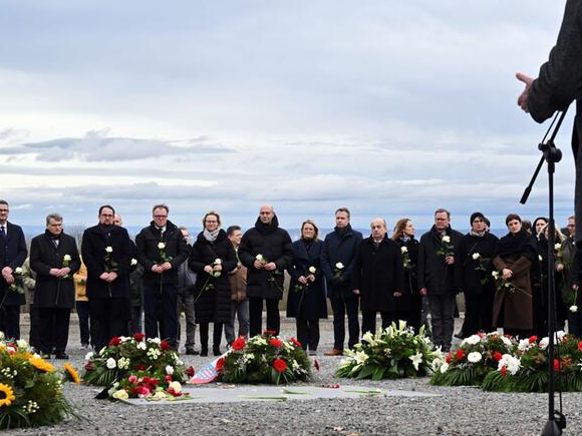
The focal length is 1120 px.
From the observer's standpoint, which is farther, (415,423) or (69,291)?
(69,291)

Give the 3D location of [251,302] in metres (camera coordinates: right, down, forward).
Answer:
(-0.62, 1.31, 17.45)

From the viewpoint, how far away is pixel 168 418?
25.3 feet

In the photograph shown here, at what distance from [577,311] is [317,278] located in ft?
13.5

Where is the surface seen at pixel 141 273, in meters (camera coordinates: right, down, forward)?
(-2.28, 0.85, 17.26)

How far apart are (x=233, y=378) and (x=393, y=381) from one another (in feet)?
6.00

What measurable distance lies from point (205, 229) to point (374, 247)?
8.78ft

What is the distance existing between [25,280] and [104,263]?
5.20 feet

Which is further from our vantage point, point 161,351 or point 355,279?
point 355,279

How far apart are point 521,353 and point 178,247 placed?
7.17 meters

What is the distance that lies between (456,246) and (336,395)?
7.89 meters

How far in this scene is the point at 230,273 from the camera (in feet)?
56.5

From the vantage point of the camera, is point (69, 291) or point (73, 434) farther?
point (69, 291)

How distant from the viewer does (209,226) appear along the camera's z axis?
17356 millimetres

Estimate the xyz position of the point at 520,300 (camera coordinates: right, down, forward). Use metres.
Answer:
(3.49, 1.25, 16.85)

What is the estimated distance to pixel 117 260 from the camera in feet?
55.1

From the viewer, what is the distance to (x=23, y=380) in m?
7.59

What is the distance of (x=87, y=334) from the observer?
19351 millimetres

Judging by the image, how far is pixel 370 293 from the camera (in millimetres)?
17432

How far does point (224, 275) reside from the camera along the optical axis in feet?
55.8

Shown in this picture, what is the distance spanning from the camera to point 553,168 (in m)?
5.18

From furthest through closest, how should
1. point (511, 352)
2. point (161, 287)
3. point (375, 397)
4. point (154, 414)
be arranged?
point (161, 287)
point (511, 352)
point (375, 397)
point (154, 414)

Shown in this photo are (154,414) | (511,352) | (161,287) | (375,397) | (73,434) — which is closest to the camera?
(73,434)
